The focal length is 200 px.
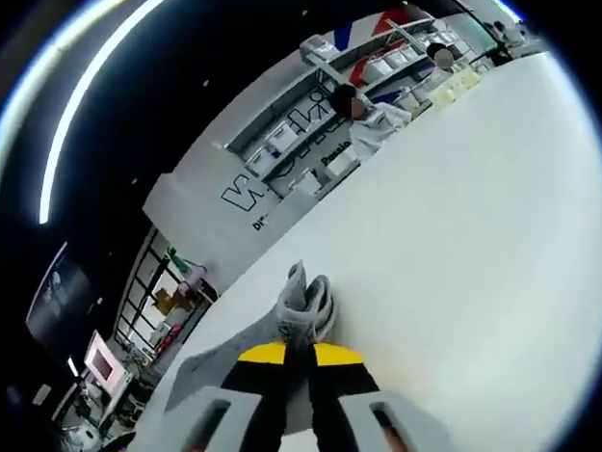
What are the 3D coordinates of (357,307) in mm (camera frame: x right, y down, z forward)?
(57, 81, 184)

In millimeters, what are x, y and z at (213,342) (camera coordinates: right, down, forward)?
(-252, 328, 470)

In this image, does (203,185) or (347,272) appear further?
(203,185)

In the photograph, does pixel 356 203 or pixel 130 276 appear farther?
pixel 130 276

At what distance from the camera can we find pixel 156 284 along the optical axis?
3585 mm

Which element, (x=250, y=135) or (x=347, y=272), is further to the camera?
(x=250, y=135)

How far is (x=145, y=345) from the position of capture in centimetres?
367.6

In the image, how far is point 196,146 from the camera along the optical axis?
2686 mm

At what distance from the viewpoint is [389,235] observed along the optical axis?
0.247 meters

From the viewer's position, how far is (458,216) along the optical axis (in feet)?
0.515

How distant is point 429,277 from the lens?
0.458ft

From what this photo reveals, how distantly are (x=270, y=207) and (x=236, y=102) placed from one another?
5.859ft

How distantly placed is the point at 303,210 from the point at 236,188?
61.33 inches

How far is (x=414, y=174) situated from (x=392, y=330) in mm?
304

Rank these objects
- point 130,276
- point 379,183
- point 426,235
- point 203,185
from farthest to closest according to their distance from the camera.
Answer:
1. point 130,276
2. point 203,185
3. point 379,183
4. point 426,235

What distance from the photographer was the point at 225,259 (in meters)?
2.915

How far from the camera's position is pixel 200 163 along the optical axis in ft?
8.960

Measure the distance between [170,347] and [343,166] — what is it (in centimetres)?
302.4

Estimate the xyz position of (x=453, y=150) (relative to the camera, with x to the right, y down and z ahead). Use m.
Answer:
(0.264, -0.138, 0.263)

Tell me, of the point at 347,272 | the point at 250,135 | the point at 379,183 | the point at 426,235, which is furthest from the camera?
the point at 250,135

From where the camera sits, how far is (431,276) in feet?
0.454

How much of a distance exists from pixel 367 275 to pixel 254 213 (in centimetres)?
278.3

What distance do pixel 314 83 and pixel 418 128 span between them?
248.6 cm
